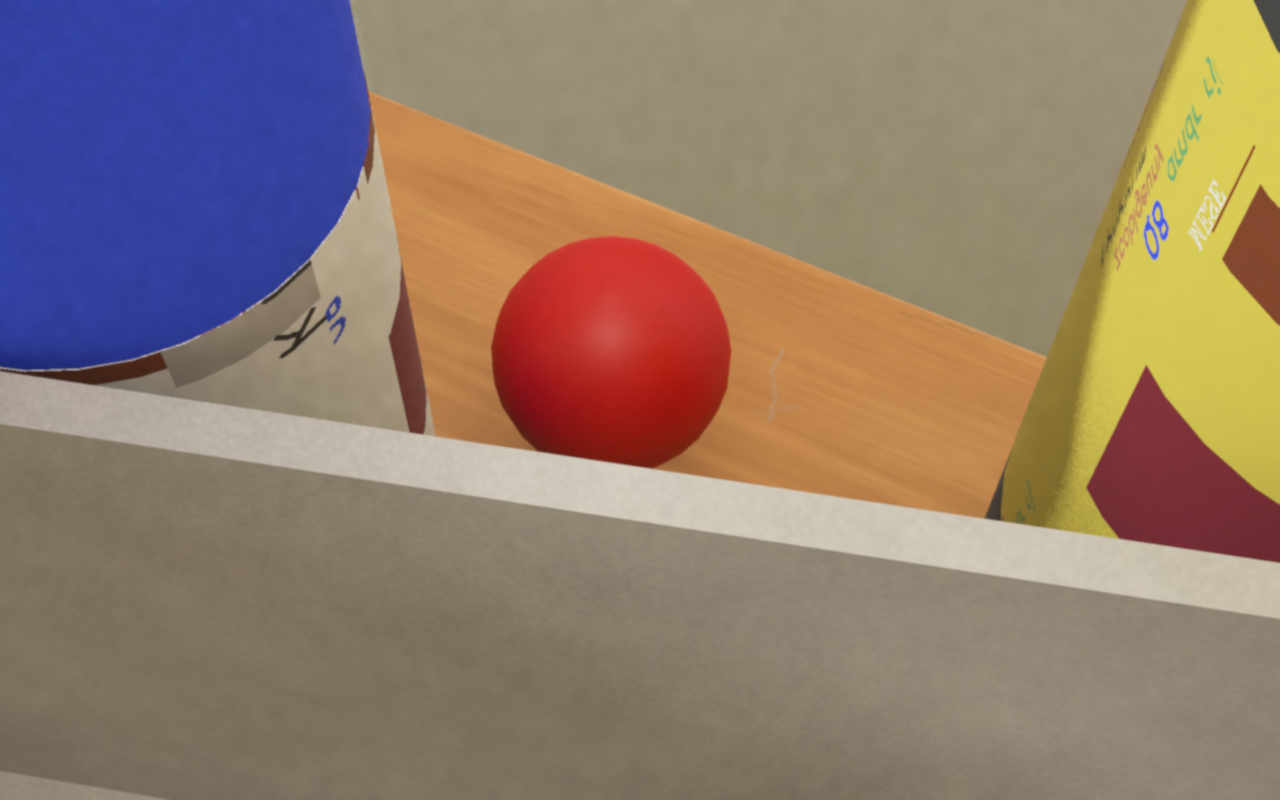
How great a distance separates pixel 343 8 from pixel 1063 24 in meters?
0.479

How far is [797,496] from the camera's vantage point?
154 mm

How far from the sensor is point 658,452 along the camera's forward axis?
271 millimetres

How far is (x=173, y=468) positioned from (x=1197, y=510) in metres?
0.107

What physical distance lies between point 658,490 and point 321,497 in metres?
0.032

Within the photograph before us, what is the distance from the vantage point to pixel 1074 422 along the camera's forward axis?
0.668 feet

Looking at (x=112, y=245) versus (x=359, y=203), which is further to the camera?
(x=359, y=203)

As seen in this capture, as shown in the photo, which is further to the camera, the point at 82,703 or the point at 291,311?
the point at 82,703

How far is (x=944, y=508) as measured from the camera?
0.289 metres

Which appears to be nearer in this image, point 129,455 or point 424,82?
point 129,455

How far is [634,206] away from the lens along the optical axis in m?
0.322

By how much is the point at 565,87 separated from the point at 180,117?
624 mm

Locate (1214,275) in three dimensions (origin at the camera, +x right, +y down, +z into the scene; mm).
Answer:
(55, -12, 162)

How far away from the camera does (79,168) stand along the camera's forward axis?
0.145 m

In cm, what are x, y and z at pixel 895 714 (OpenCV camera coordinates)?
(2.7, 3.4, 18.1)

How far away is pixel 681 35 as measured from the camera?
0.697 m

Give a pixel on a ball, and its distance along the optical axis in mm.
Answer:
(611, 353), 260 mm

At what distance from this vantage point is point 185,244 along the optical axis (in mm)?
157
